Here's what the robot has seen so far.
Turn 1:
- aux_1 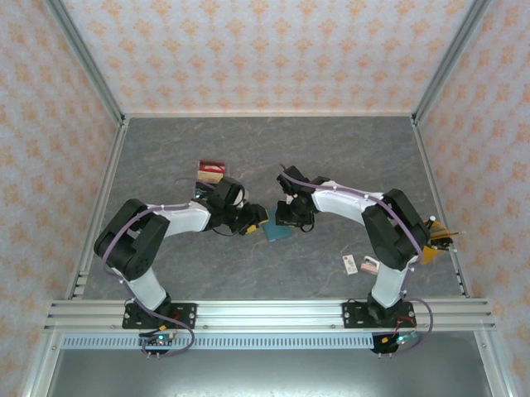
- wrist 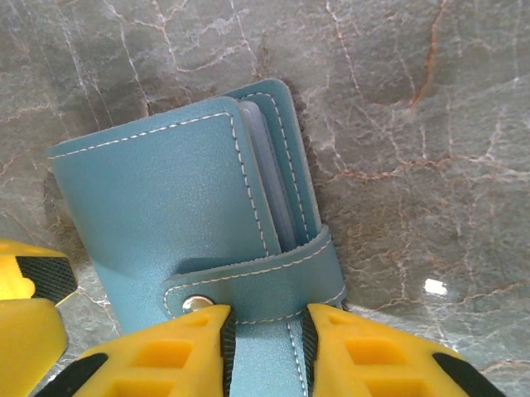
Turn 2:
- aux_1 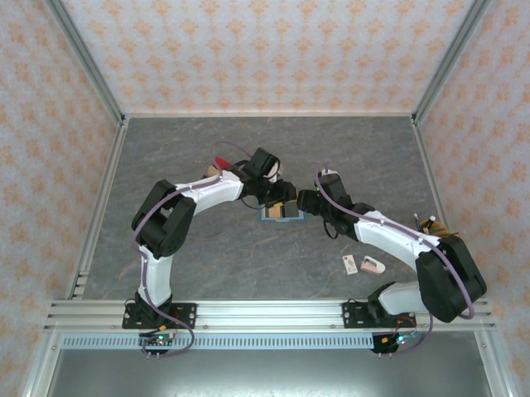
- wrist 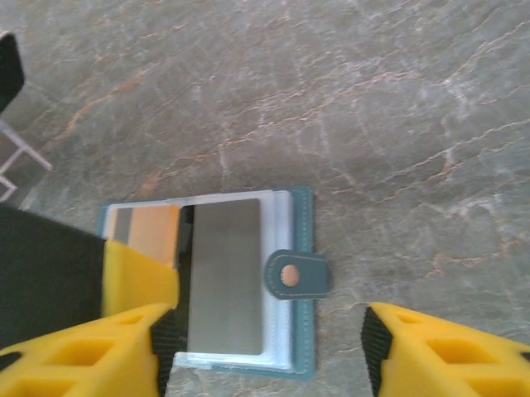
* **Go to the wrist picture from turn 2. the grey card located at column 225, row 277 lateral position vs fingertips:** 2.5 cm left
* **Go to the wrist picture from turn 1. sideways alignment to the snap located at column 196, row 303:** 2.0 cm left
